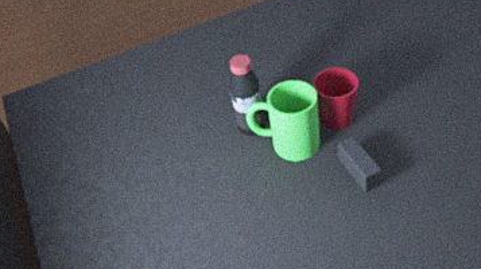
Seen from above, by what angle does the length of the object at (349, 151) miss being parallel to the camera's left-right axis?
About 66°.

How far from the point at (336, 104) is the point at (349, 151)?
About 7.6 cm.

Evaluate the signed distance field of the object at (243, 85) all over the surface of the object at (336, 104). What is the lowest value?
About 8.2 cm.

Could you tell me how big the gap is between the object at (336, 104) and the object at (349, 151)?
About 4.4 cm.

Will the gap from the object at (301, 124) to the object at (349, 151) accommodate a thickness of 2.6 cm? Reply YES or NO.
YES.

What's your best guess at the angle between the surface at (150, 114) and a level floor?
About 0°.

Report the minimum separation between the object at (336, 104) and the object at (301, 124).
About 0.9 cm.

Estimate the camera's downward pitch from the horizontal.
About 47°.

